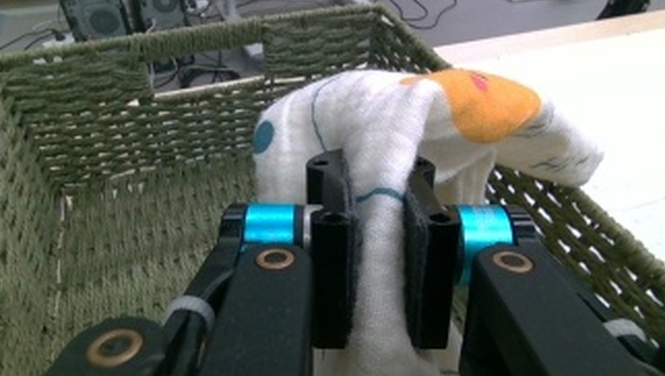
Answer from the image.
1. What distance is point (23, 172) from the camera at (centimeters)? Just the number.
26.5
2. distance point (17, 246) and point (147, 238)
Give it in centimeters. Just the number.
8.7
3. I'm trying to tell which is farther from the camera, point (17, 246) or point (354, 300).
point (17, 246)
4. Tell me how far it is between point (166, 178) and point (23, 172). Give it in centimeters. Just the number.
10.1
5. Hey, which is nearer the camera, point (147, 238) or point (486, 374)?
point (486, 374)
